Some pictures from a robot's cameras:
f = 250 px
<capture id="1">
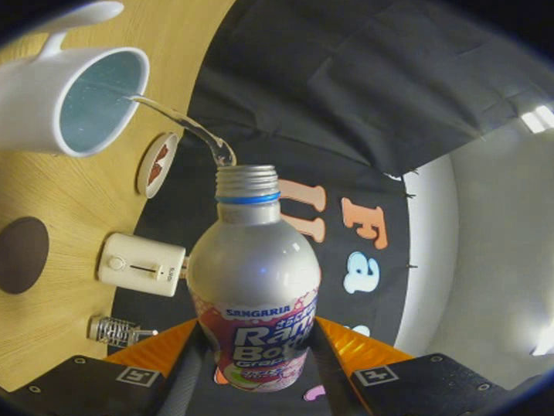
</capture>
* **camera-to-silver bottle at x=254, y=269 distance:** 93 millimetres
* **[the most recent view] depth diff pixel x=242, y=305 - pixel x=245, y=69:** -651 millimetres
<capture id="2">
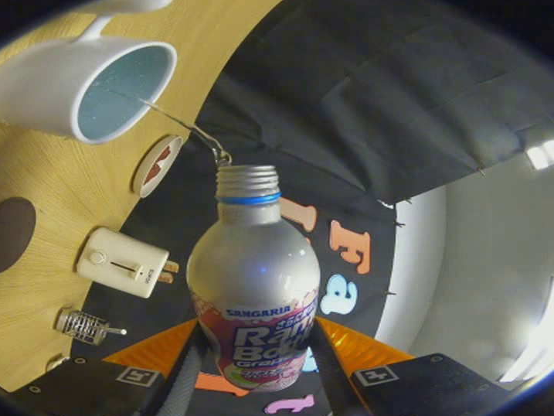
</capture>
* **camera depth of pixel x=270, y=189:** 102 millimetres
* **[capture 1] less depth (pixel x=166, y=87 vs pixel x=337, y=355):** pixel x=337, y=355
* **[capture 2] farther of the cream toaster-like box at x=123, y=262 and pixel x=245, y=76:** pixel x=245, y=76
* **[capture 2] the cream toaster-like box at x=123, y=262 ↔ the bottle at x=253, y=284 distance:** 450 millimetres
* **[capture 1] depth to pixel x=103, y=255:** 418 millimetres
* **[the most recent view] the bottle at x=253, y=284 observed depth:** 92 millimetres
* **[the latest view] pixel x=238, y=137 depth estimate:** 1025 millimetres
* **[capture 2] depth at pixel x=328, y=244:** 1073 millimetres
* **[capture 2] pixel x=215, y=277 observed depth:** 95 millimetres
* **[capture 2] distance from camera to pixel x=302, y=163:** 1121 millimetres
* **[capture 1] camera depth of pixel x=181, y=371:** 79 millimetres
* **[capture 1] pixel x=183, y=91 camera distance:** 597 millimetres
